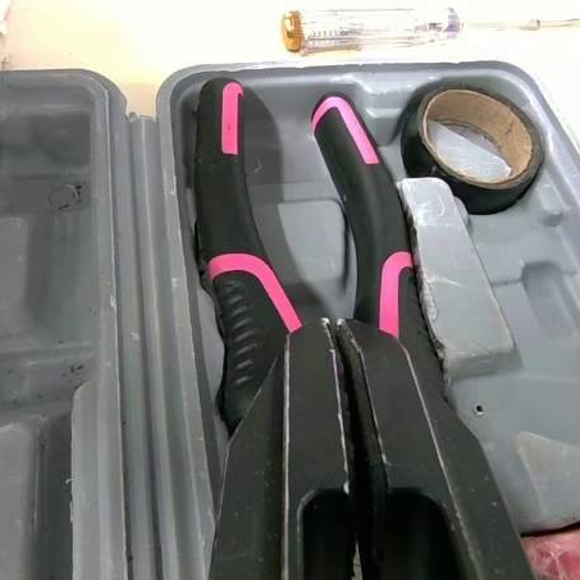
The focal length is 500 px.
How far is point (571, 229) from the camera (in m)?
0.133
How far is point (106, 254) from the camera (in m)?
0.102
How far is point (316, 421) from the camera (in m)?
0.065
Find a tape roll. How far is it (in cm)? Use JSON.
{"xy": [487, 193], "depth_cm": 13.5}
